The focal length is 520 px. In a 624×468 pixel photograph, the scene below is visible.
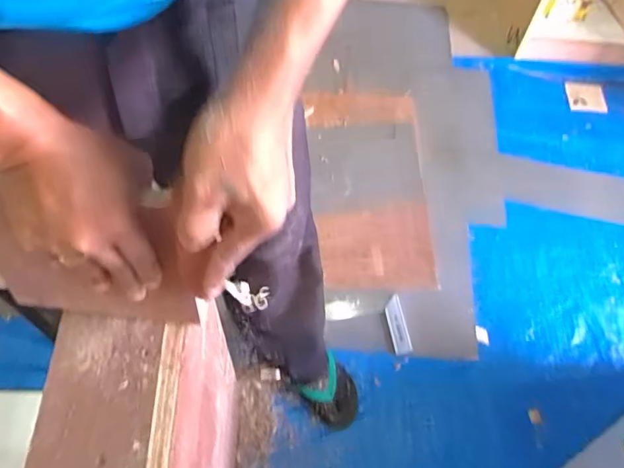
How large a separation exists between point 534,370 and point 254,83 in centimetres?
102.1

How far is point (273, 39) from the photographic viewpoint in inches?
12.28

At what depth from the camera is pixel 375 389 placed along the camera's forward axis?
3.505 feet

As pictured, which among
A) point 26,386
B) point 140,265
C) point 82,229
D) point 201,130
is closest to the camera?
point 201,130

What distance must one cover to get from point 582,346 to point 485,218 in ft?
1.275

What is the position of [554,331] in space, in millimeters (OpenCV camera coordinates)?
(537, 216, 1147)

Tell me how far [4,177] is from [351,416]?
0.828 meters

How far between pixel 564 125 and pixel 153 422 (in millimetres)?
1503

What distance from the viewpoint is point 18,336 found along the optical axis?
108.8cm

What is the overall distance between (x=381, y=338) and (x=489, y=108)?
0.830 metres

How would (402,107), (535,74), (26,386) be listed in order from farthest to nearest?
(535,74) → (402,107) → (26,386)

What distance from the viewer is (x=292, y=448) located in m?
0.996

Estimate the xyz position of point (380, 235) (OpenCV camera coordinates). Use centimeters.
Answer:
(16.3, 0.4, 123.4)

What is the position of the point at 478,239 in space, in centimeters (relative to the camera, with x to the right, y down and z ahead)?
(42.1, 1.4, 131.0)

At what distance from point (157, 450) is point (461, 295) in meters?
0.888

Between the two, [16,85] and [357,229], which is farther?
[357,229]

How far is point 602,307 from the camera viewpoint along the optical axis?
118.8 cm

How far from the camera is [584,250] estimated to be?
1285 millimetres

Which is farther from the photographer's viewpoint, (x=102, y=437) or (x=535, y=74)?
(x=535, y=74)

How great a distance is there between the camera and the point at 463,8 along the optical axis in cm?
191.2

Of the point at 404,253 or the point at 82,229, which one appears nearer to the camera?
the point at 82,229

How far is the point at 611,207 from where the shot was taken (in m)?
1.333

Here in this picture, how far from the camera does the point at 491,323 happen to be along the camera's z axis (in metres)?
1.165
